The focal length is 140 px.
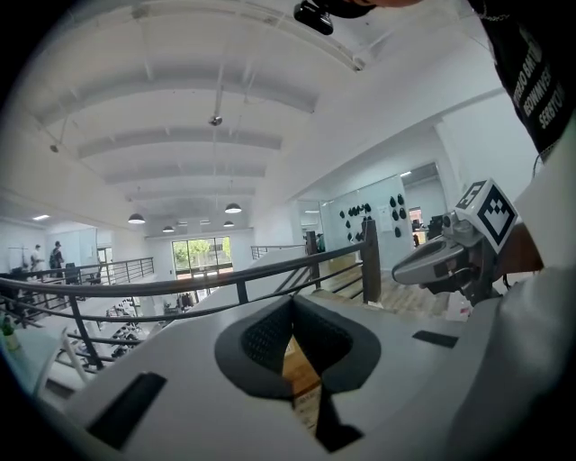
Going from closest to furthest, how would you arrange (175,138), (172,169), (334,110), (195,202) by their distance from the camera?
(334,110), (175,138), (172,169), (195,202)

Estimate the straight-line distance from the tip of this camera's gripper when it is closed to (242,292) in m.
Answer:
0.882

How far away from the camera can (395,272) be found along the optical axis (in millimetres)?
164

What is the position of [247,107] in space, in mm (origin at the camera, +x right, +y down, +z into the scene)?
(-825, -2372, 2058)

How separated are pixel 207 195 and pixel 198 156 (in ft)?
6.277

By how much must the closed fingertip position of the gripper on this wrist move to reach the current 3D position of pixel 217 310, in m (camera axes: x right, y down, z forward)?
(-0.478, 0.474, 0.641)

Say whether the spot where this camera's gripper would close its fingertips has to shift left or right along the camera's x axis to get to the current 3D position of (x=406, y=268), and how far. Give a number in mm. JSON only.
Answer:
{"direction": "right", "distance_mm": 151}

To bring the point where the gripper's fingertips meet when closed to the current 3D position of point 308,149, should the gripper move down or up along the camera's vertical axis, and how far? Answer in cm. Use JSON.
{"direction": "up", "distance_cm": 168.9}

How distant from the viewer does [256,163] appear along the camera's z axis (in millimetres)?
4212

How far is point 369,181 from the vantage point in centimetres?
331.3

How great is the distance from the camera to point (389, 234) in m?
3.061

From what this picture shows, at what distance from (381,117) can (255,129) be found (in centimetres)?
268.1

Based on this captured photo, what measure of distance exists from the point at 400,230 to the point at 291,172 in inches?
120.31

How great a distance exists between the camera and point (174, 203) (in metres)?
4.752

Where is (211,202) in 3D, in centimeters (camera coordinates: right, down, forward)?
(-352.5, -122.7, 556.9)

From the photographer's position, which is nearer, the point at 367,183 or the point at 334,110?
the point at 334,110

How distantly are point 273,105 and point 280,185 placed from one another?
198.9cm

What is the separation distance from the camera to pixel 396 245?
2904 millimetres

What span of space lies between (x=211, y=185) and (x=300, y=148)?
3.564 m

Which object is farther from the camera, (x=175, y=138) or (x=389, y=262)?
(x=389, y=262)

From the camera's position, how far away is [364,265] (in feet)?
5.094

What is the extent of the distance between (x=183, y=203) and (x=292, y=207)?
4.795 m

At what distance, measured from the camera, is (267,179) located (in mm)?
4445

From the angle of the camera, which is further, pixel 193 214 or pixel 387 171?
pixel 193 214

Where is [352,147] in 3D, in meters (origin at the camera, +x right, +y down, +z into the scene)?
(0.893, -1.171, 1.666)

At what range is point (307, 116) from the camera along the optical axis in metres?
2.356

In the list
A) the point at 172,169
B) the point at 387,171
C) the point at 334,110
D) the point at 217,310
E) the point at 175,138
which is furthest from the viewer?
the point at 172,169
